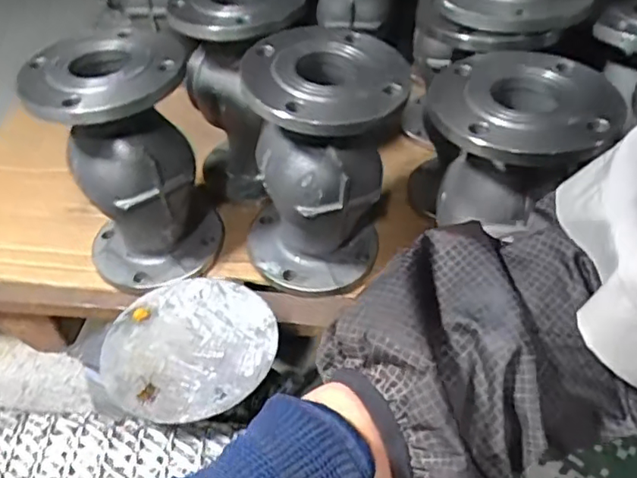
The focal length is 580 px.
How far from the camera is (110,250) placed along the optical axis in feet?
2.572

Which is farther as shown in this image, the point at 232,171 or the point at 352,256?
the point at 232,171

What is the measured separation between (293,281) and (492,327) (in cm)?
51.3

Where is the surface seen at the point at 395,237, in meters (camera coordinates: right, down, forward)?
(0.108, -0.002, 0.808)

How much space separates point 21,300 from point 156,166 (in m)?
0.289

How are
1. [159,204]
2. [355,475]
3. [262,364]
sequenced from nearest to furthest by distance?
[355,475] < [262,364] < [159,204]

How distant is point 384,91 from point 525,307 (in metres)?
0.367

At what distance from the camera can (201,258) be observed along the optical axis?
0.769m

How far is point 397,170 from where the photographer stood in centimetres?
92.9

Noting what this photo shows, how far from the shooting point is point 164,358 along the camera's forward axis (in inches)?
21.87

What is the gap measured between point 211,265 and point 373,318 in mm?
575

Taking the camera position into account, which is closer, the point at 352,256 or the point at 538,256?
the point at 538,256

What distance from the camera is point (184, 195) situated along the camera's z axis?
2.279 feet

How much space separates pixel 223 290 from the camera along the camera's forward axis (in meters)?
0.616

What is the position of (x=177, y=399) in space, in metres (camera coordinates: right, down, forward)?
(-0.128, 0.146, 0.525)

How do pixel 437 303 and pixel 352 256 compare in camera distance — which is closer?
pixel 437 303

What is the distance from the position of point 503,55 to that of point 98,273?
0.560 metres

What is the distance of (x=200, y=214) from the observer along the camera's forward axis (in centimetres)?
79.0

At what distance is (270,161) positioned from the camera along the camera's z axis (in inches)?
25.16

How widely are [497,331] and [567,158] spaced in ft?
1.063

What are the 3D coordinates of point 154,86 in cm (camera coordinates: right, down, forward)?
(-16.0, -14.9, 56.5)

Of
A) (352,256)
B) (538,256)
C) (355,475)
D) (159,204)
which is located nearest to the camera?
(355,475)

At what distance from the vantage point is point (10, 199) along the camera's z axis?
88.8 centimetres
